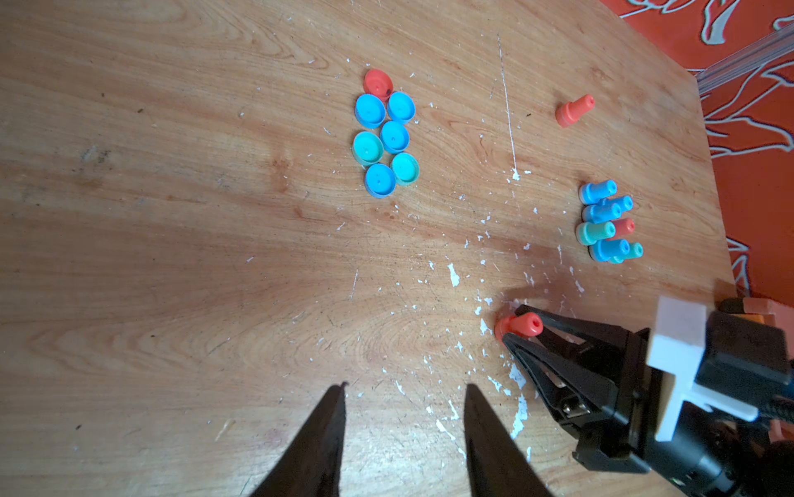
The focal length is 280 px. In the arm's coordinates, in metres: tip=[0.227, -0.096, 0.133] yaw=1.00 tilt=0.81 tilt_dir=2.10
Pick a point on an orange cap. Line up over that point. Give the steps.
Orange cap: at (572, 111)
Where the gripper would land: (330, 352)
Offset right in the picture ≈ 0.281 m
Offset up in the picture ≈ 0.255 m
Picture right, in the arm's axes = (cos(yaw), sin(yaw)) = (cos(1.00), sin(1.00)) = (0.540, 0.841)
Picture up, in the arm's axes = (-sin(yaw), cos(yaw)) = (-0.841, 0.540)
Move = offset right * picture right + offset up * picture up = 0.281 * (0.540, 0.841) + 0.255 * (-0.841, 0.540) = (-0.063, 0.374) m
New position = tip + move = (0.227, -0.096) + (-0.063, 0.374) = (0.164, 0.278) m
Length of the move = sqrt((-0.063)^2 + 0.374^2) = 0.379 m
Already lined up (within 0.02 m)? 0.379 >= 0.02, so no
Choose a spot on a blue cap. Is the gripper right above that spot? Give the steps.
Blue cap: at (370, 111)
Where the gripper would land: (330, 352)
Offset right in the picture ≈ 0.023 m
Offset up in the picture ≈ 0.187 m
Picture right, in the arm's axes = (cos(yaw), sin(yaw)) = (cos(1.00), sin(1.00)) = (0.540, 0.841)
Picture up, in the arm's axes = (-sin(yaw), cos(yaw)) = (-0.841, 0.540)
Move = offset right * picture right + offset up * picture up = 0.023 * (0.540, 0.841) + 0.187 * (-0.841, 0.540) = (-0.145, 0.120) m
New position = tip + move = (0.227, -0.096) + (-0.145, 0.120) = (0.082, 0.024) m
Length of the move = sqrt((-0.145)^2 + 0.120^2) = 0.188 m
Lined up (within 0.02 m)? 0.188 >= 0.02, so no
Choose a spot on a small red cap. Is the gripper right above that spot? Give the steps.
Small red cap: at (379, 85)
Where the gripper would land: (330, 352)
Offset right in the picture ≈ 0.030 m
Offset up in the picture ≈ 0.214 m
Picture right, in the arm's axes = (cos(yaw), sin(yaw)) = (cos(1.00), sin(1.00)) = (0.540, 0.841)
Picture up, in the arm's axes = (-sin(yaw), cos(yaw)) = (-0.841, 0.540)
Move = offset right * picture right + offset up * picture up = 0.030 * (0.540, 0.841) + 0.214 * (-0.841, 0.540) = (-0.164, 0.141) m
New position = tip + move = (0.227, -0.096) + (-0.164, 0.141) = (0.063, 0.045) m
Length of the move = sqrt((-0.164)^2 + 0.141^2) = 0.216 m
Lined up (within 0.02 m)? 0.216 >= 0.02, so no
